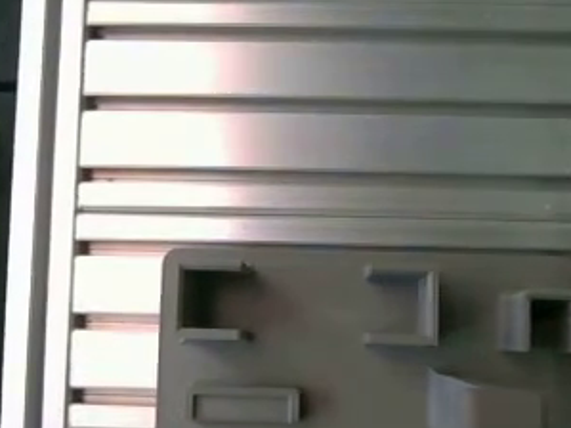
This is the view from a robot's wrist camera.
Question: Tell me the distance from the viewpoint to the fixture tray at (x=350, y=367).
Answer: Roughly 15.3 inches from the viewpoint.

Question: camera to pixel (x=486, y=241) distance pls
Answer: The depth is 15.7 inches.

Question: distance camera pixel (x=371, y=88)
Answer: It's about 16.4 inches away.

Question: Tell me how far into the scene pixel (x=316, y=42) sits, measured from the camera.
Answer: Depth: 16.7 inches.

